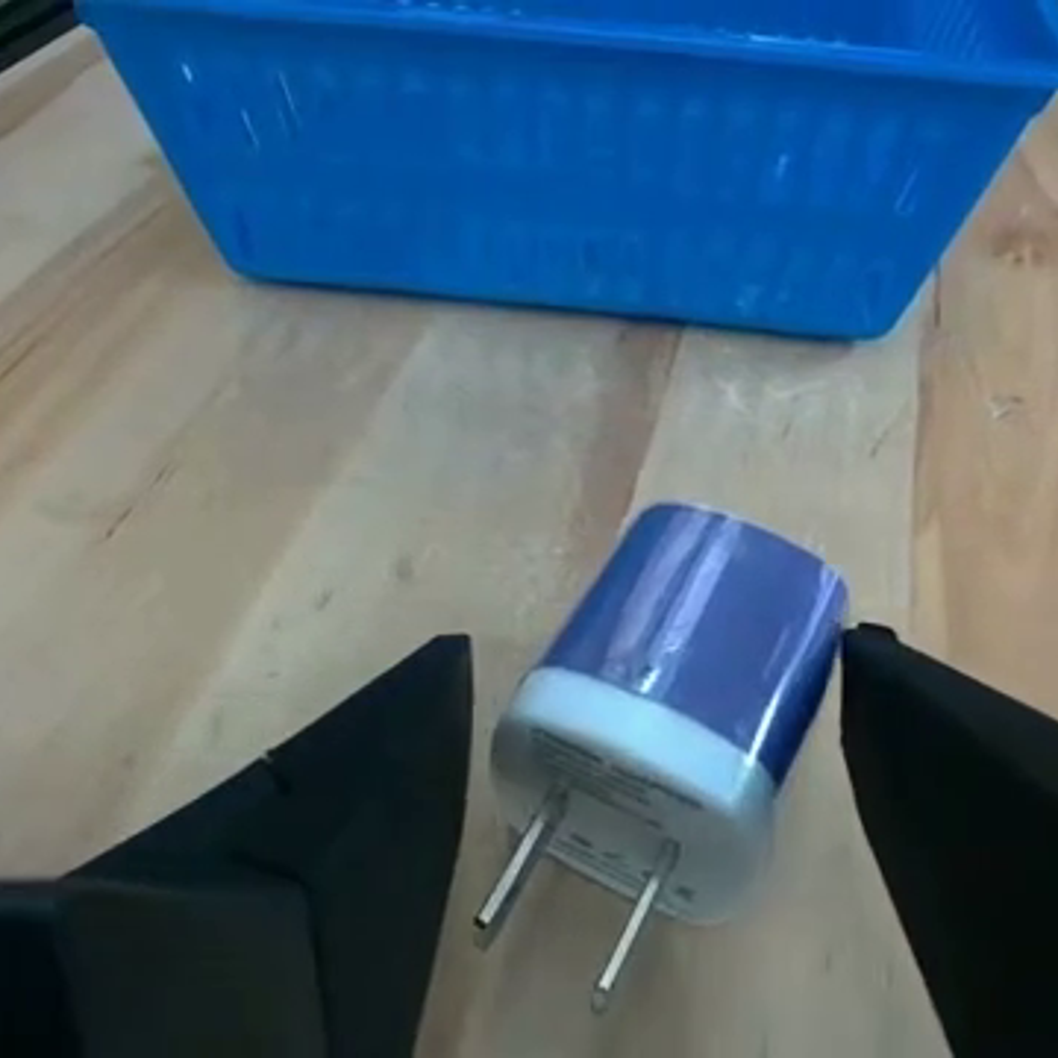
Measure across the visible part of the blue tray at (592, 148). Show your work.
Real size ≈ 13.2 cm
Opposite edges: (171, 170), (994, 170)
Apparent size = 994 − 171 = 823 px
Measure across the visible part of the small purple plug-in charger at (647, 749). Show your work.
Real size ≈ 2.8 cm
Opposite edges: (522, 682), (773, 817)
Apparent size = √((773 − 522)² + (817 − 682)²) = 285 px
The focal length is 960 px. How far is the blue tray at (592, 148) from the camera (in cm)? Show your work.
Depth = focal length × real size / apparent size = 960 × 13.2 / 823 = 15.4 cm
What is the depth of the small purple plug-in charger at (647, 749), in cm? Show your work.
Depth = focal length × real size / apparent size = 960 × 2.8 / 285 = 9.4 cm
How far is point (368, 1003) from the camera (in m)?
0.07
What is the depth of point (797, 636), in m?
0.10
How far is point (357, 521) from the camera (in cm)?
14.6
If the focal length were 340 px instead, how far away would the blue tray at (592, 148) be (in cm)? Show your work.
Depth = focal length × real size / apparent size = 340 × 13.2 / 823 = 5.5 cm
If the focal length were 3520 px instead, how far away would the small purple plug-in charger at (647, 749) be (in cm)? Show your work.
Depth = focal length × real size / apparent size = 3520 × 2.8 / 285 = 34.6 cm
